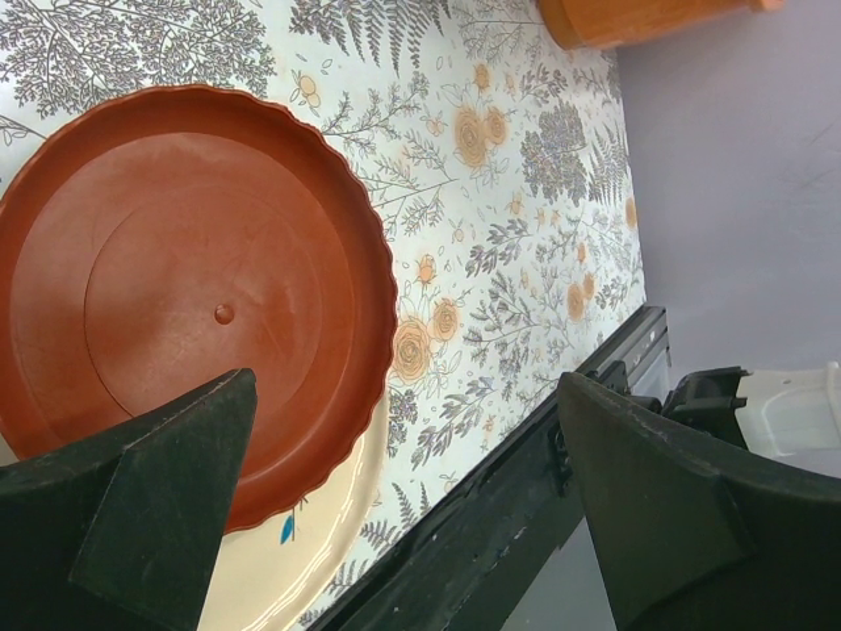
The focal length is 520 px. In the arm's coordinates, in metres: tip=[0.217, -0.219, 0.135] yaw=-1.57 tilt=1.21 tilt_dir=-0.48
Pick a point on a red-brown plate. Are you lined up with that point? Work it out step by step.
Red-brown plate: at (188, 235)
Spot straight below the gripper: (197, 377)
Offset right in the image ≈ -0.017 m
Offset up in the image ≈ 0.056 m
Image right, in the arm's axes = (cos(yaw), sin(yaw)) = (cos(-1.57), sin(-1.57)) = (0.001, -1.000)
Image up, in the arm's axes = (-sin(yaw), cos(yaw)) = (1.000, 0.001)
Move = offset right × image right + offset up × image up = -0.017 × (0.001, -1.000) + 0.056 × (1.000, 0.001) = (0.056, 0.017) m
Goal = tip + move = (0.217, -0.219) + (0.056, 0.017) = (0.273, -0.202) m
Length of the move = √(0.056² + 0.017²) = 0.059 m
Lined up (within 0.02 m)? 0.059 ≥ 0.02, so no
